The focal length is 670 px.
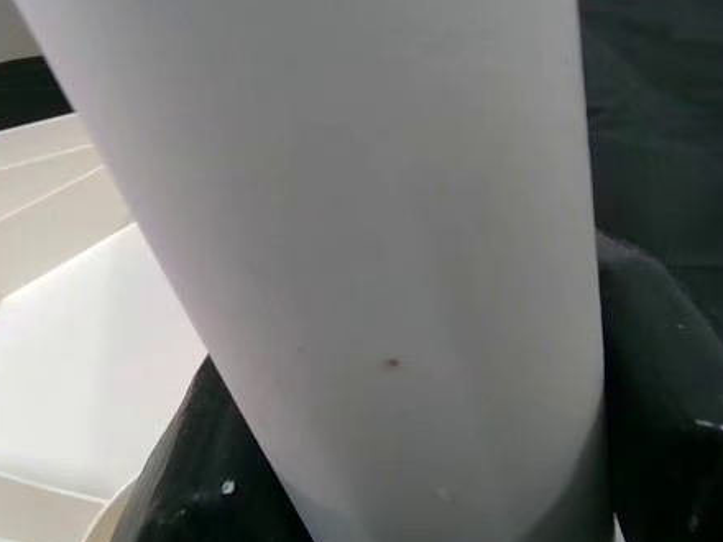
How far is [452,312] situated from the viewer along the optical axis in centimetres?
5.3

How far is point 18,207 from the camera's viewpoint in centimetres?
29.8

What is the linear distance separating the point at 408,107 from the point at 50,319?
244 mm

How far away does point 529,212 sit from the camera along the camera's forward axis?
0.053m

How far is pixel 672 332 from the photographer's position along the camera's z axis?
0.062 m

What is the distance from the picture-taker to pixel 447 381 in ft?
0.178

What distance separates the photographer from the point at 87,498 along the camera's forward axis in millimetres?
175

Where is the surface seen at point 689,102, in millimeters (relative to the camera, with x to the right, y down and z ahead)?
(208, -107, 410)

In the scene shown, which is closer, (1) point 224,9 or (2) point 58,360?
(1) point 224,9

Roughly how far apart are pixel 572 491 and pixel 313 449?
2.5cm

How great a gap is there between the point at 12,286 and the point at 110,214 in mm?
51

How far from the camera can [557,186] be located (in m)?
0.054

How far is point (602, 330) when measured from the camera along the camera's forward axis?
66 mm

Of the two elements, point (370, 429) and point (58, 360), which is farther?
point (58, 360)

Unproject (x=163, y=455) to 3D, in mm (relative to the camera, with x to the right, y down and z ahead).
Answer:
(-19, 18, 65)

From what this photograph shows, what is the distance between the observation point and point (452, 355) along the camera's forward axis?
0.175 feet

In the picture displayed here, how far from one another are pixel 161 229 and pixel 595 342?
39 millimetres

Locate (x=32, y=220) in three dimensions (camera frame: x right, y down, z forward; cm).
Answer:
(-14.4, -2.2, 29.2)

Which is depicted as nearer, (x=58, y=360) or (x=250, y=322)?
(x=250, y=322)

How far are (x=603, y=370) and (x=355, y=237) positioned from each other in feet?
0.096

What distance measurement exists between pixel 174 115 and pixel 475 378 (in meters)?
0.032
